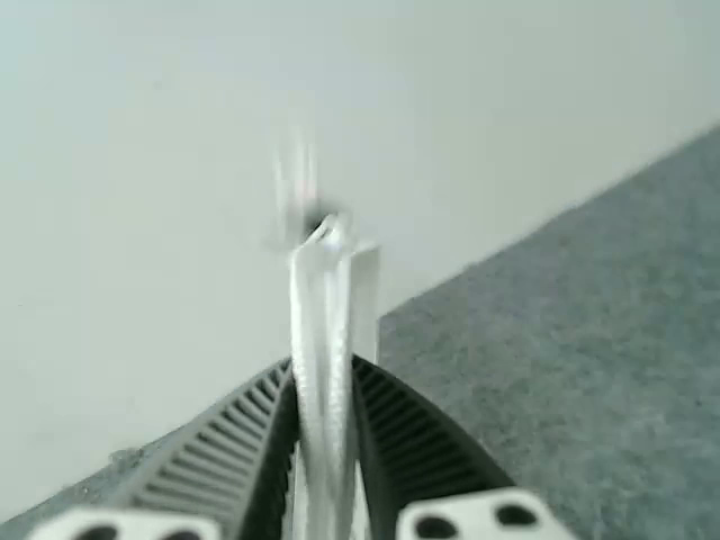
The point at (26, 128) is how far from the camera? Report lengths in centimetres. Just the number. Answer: 42.4
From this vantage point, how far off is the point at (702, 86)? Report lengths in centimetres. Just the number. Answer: 62.5
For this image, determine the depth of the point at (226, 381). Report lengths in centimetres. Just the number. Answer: 55.1
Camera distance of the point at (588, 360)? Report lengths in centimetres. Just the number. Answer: 39.2
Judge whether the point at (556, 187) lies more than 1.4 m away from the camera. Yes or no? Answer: no
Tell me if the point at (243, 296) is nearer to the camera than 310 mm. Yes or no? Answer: no
